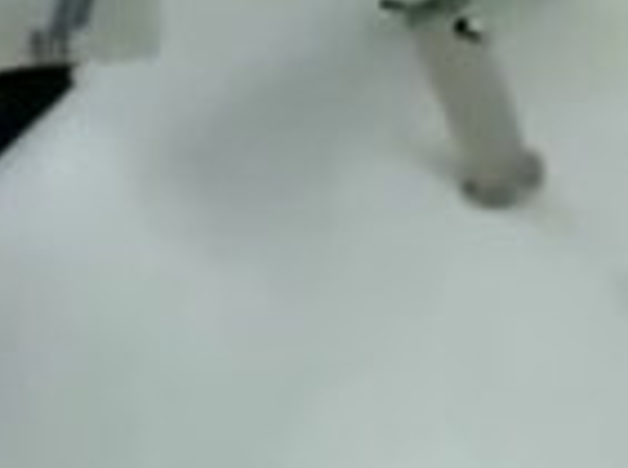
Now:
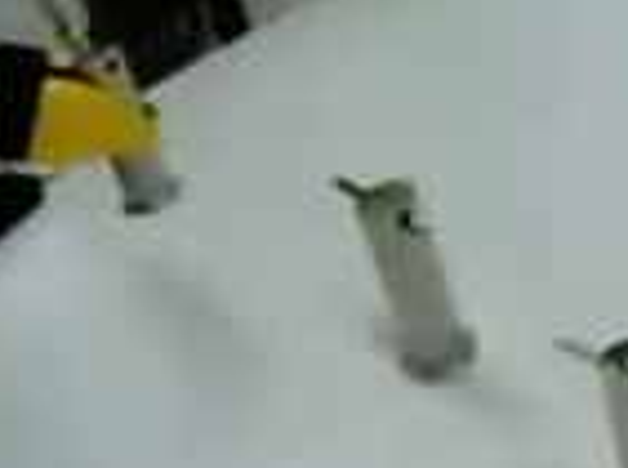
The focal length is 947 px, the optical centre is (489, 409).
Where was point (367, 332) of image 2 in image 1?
[425, 158]
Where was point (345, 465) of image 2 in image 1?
[410, 299]
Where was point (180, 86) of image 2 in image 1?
out of view
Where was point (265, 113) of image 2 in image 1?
out of view
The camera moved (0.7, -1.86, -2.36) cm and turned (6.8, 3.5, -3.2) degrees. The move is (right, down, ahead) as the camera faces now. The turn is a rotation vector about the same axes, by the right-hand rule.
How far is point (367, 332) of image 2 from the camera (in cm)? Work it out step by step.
Same point in image 1: (425, 158)
Lens distortion: small
Without the rotation = (425, 158) rotated by (-6.8, -3.5, 3.2) degrees = (380, 269)
Disparity in y = 269 − 332 = -63 px
Pixels from centre = 269 − 409 = -140 px
Depth = (focal length × move down − pixels from centre × move ahead) ÷ disparity = (947 × (-1.86) − (-140) × (-2.36)) ÷ (-63) = (-1761.42 − 330.4) ÷ (-63) = -2091.82 ÷ (-63) = 33.2 cm
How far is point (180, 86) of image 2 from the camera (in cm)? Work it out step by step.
Same point in image 1: out of view, so can't triangulate
Depth ≈ 60.5 cm
